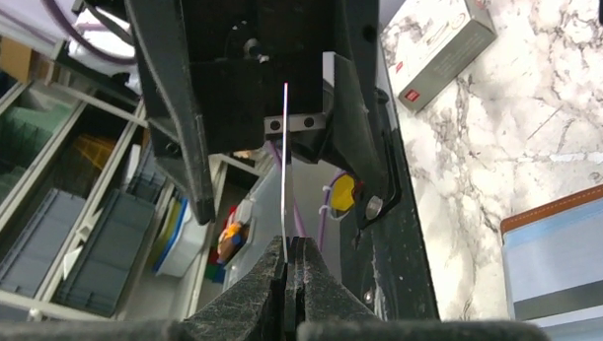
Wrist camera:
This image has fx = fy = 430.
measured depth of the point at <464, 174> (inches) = 14.4
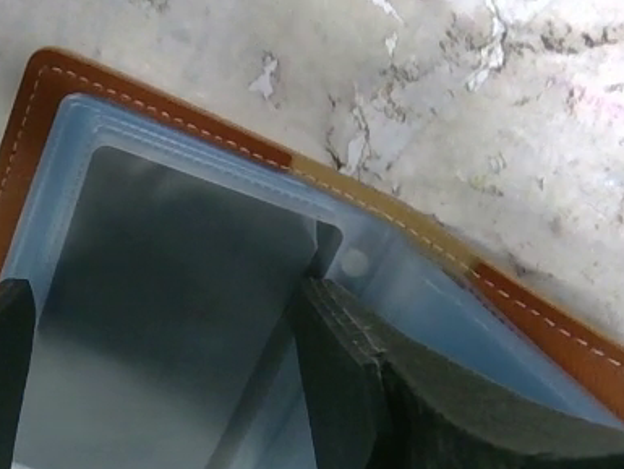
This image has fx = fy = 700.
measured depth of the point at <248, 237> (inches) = 5.8
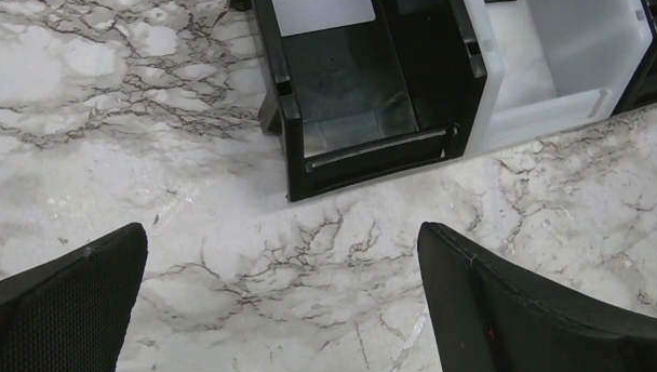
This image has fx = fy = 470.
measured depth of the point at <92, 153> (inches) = 11.2
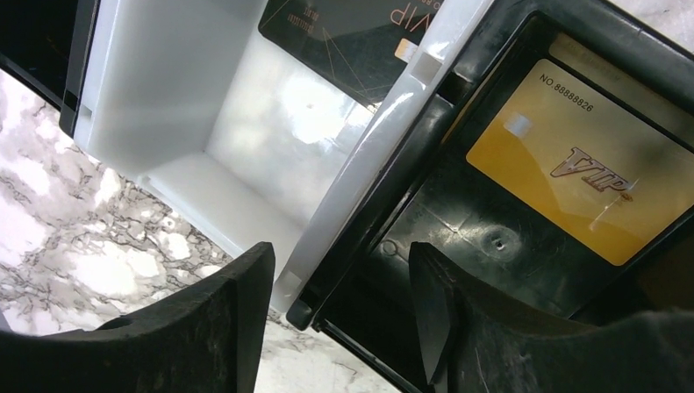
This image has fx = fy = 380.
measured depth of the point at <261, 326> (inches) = 4.9
